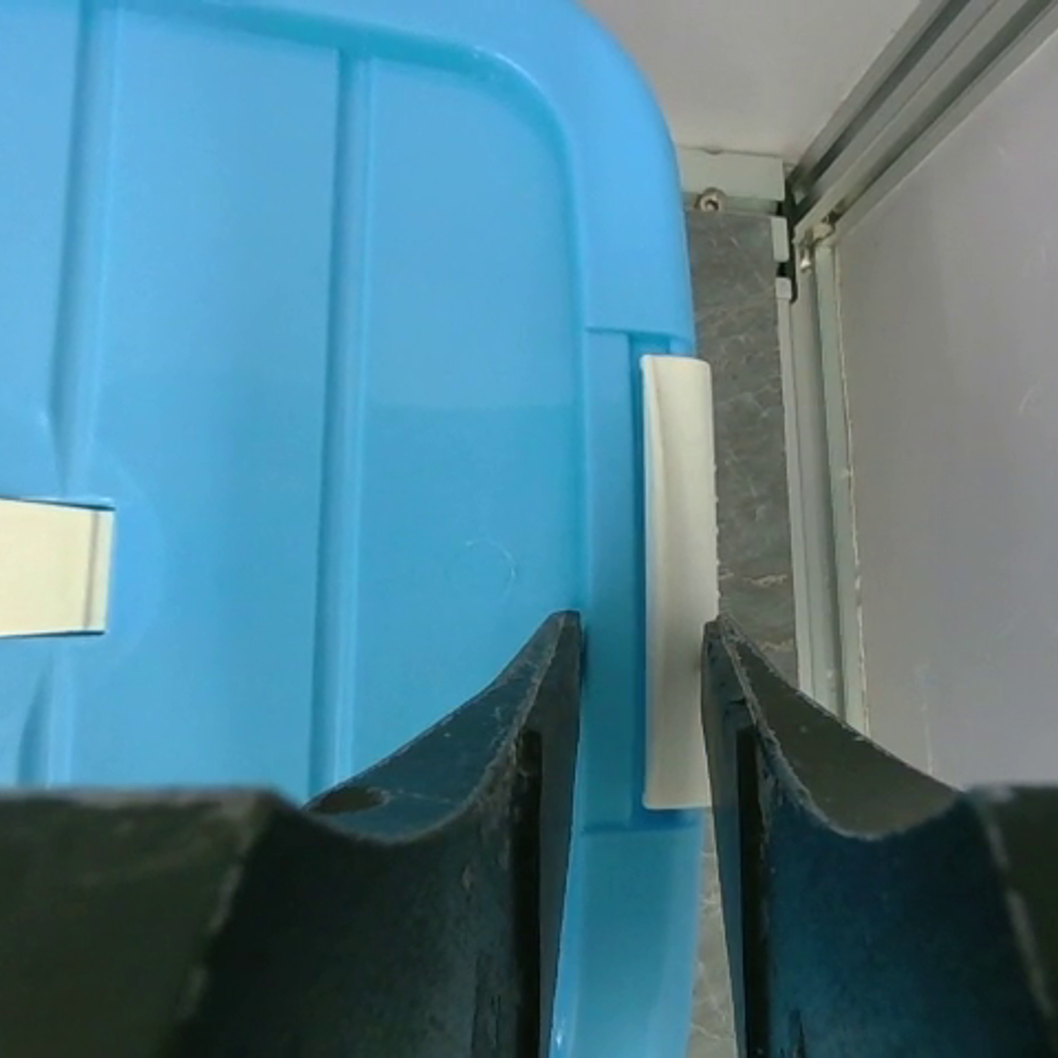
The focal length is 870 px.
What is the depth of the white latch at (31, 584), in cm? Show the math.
Physical size: about 2.1 cm
Opposite edges: (31, 501), (31, 633)
Apparent size = 633 - 501 = 132 px
Depth = focal length * physical size / apparent size = 870 * 2.1 / 132 = 13.8 cm
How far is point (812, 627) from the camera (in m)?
0.386
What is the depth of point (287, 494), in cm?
14.4
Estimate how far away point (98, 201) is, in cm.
14.3
